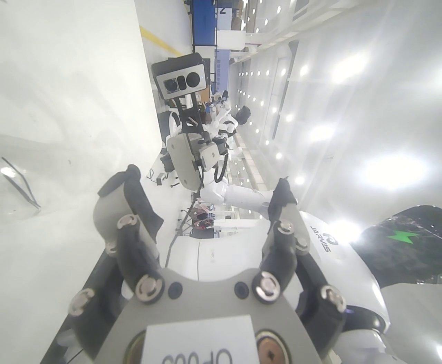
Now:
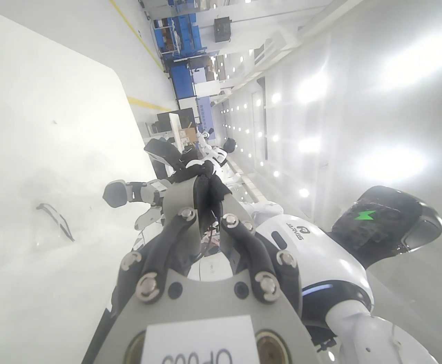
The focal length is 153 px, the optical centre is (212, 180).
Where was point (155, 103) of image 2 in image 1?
[169, 44]
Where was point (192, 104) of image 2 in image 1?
[210, 55]
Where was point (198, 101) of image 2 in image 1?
[217, 53]
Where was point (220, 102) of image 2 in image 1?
[240, 61]
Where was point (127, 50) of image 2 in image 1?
out of view
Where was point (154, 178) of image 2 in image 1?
[158, 134]
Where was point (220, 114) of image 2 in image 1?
[237, 76]
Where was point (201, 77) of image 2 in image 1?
[227, 23]
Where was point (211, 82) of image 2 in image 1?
[236, 32]
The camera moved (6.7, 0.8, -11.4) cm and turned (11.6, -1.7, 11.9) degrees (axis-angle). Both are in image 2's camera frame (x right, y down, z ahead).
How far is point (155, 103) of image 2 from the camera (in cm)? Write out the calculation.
Same point in image 1: (169, 44)
Lens distortion: small
With the camera's turn undone = (169, 44) rotated by (-11.6, 1.7, -11.9) degrees = (159, 101)
Parallax in x = 159 - 155 = 4 px, too small to triangulate
Depth ≈ 361.2 cm
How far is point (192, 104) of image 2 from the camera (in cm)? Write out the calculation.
Same point in image 1: (210, 55)
Lens distortion: small
With the camera's turn undone = (210, 55) rotated by (-11.6, 1.7, -11.9) degrees = (195, 102)
Parallax in x = 195 - 192 = 3 px, too small to triangulate
Depth ≈ 605.6 cm
